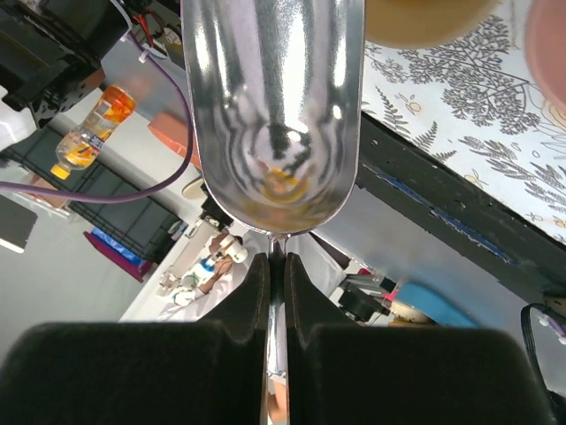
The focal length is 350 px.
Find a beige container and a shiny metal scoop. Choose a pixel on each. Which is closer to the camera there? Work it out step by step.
Beige container: at (401, 24), depth ≈ 12.8 cm
Shiny metal scoop: at (274, 65), depth ≈ 10.4 cm
Depths: 10.4 < 12.8
Closer to the camera: shiny metal scoop
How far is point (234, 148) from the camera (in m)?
0.12
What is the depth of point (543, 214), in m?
0.23
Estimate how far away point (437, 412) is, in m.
0.03
